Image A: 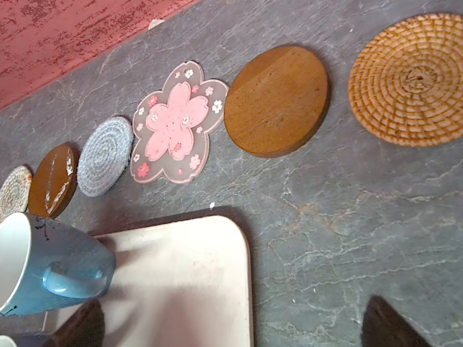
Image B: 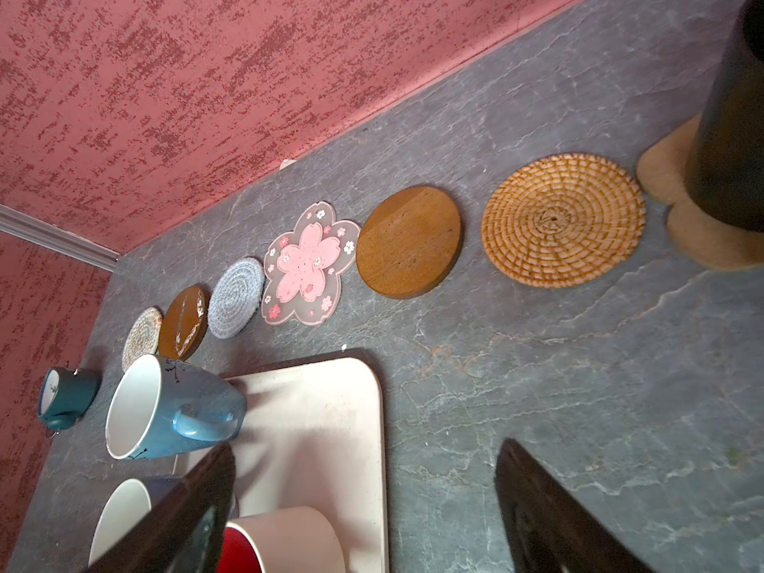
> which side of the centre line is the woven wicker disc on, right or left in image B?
right
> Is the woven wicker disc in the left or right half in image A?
right
